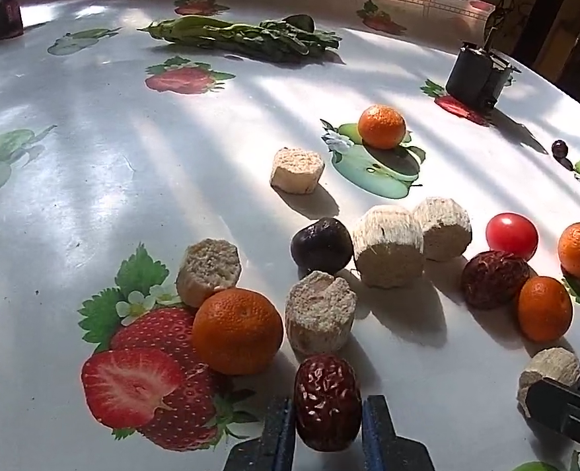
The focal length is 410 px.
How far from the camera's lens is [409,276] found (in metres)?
0.176

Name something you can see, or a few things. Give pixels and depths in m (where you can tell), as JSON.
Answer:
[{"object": "small jar", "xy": [2, 13]}, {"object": "dark can", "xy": [477, 74], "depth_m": 0.362}, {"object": "beige chunk", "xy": [320, 312], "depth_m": 0.147}, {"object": "dark red date", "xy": [327, 401], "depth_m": 0.105}]

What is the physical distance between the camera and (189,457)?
0.119 m

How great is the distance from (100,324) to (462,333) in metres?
0.161

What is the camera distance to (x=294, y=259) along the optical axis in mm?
180

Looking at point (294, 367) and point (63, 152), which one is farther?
point (63, 152)

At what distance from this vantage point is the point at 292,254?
18.0 centimetres

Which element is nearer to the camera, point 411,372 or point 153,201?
point 411,372

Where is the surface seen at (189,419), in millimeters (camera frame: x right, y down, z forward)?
(-37, 63, 129)

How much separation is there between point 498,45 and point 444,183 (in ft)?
4.470

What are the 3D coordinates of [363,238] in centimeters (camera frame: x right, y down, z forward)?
(3.1, 0.1, 17.2)

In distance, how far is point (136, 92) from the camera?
291 millimetres

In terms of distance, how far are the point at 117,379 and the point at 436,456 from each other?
0.408ft

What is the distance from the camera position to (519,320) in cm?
17.3

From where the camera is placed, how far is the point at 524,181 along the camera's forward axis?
0.954 feet

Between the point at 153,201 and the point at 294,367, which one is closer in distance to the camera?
the point at 294,367

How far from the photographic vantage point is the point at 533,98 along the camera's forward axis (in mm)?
439

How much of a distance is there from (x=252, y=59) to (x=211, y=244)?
0.271m
